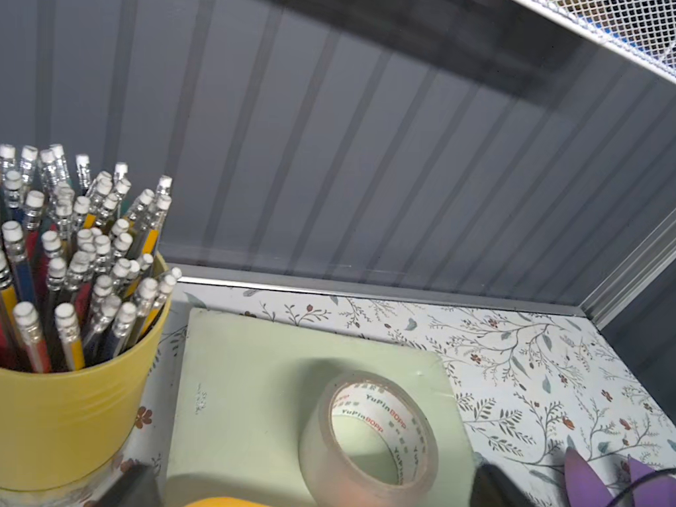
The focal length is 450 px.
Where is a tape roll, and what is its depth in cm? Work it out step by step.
Pixel: (358, 500)
Edge pixels: (316, 501), (414, 402)
Size in pixels = sqrt((414 - 316)^2 + (501 - 402)^2) = 139 px
Actual size: about 10.3 cm
Distance = focal length * actual size / size in pixels = 450 * 10.3 / 139 = 33.3 cm
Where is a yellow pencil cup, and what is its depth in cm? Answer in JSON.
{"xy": [40, 431], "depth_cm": 22.2}
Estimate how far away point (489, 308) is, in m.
0.68
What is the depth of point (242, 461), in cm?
32.4
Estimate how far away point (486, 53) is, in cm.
45.2
